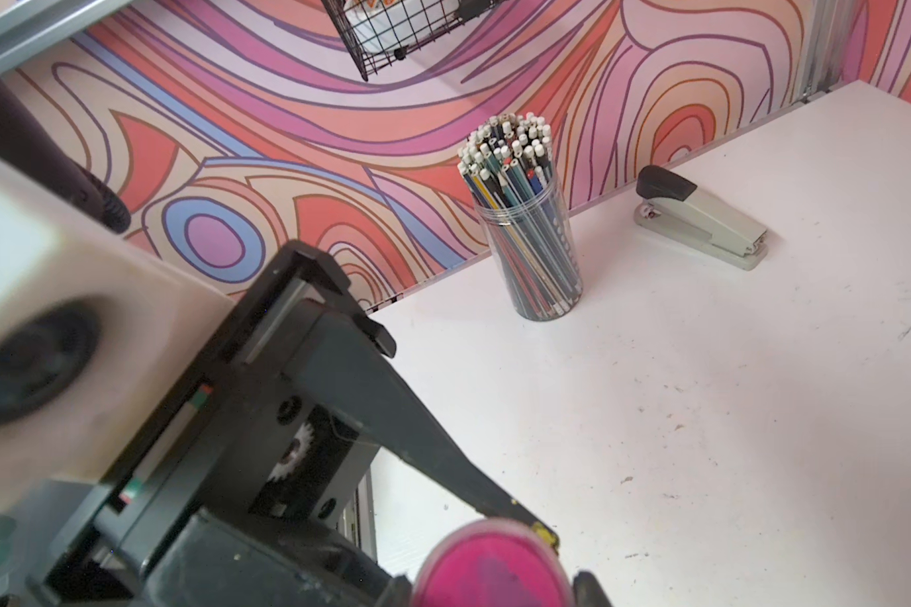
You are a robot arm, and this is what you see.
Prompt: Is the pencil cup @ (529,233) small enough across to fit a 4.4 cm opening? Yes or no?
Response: No.

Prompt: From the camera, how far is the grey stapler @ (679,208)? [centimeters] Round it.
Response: Approximately 48 cm.

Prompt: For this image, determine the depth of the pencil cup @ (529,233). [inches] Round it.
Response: Roughly 17 in from the viewpoint.

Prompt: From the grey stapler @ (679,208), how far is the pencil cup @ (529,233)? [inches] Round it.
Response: About 7 in apart.

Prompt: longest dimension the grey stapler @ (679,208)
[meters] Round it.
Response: Around 0.14 m, longest side.

